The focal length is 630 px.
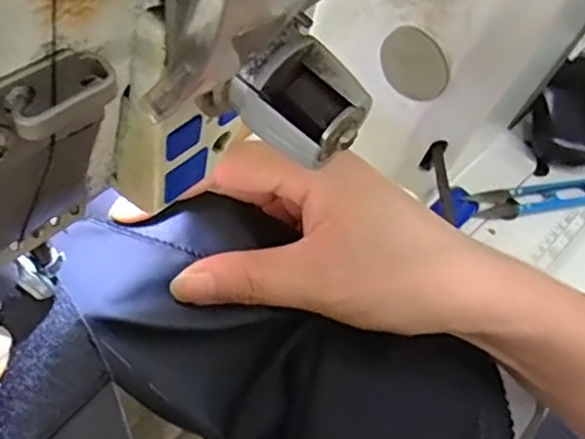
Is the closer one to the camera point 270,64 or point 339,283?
point 270,64

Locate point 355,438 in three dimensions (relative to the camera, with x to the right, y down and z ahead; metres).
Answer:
(0.026, 0.092, 0.265)

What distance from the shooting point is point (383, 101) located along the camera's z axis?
42.3 centimetres

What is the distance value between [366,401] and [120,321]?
0.353ft

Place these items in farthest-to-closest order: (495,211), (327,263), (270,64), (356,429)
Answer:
1. (495,211)
2. (356,429)
3. (327,263)
4. (270,64)

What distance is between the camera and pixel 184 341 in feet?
0.803

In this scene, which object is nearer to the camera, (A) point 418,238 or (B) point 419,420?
(A) point 418,238

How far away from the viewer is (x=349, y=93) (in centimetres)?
12.0

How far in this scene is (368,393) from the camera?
10.41 inches

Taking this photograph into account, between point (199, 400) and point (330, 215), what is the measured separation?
0.092m

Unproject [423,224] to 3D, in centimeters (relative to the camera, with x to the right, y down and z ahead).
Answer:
(5.0, 0.2, 24.2)

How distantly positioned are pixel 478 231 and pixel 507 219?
26mm

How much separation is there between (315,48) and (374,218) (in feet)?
0.394

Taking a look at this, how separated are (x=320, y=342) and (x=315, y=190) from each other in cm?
6.6

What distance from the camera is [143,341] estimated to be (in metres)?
0.239

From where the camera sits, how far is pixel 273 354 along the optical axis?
256 millimetres

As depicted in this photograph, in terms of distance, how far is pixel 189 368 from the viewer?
0.248 meters

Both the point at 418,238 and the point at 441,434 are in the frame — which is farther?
the point at 441,434

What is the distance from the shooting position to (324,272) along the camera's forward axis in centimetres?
23.4

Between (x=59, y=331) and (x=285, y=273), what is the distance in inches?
3.28

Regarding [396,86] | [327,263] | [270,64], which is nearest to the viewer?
[270,64]

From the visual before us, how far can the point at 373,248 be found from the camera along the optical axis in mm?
234

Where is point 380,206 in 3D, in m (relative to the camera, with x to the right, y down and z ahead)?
(0.033, -0.005, 0.235)
